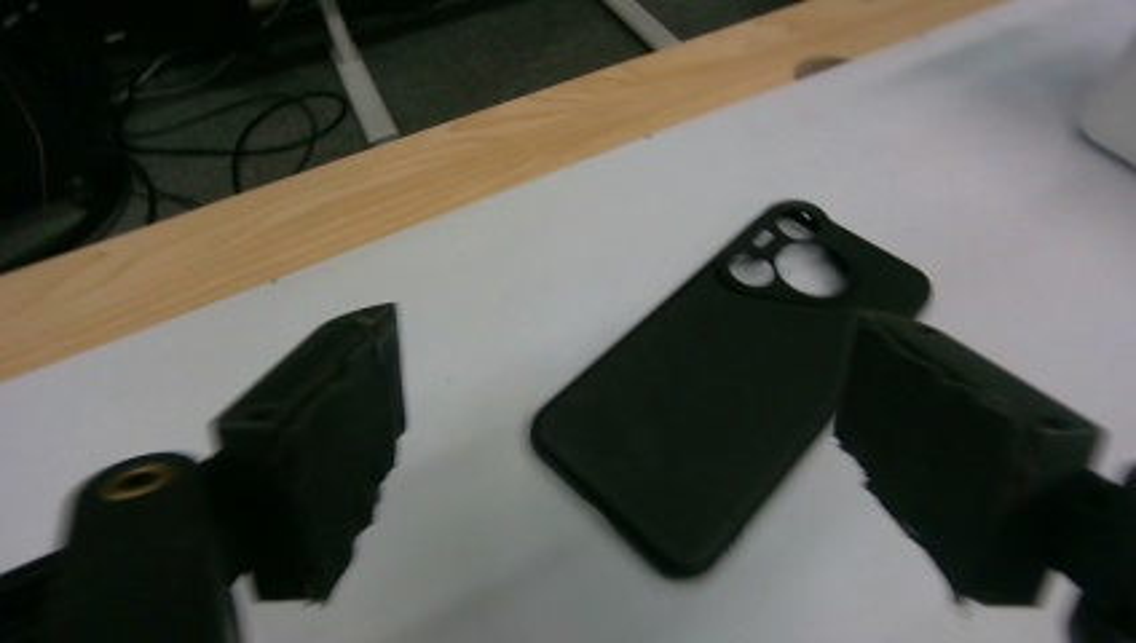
Input: What gripper opening do I need for the black phone case @ x=676, y=432 (centimeters)?
Output: Best guess: 7.4 centimeters.
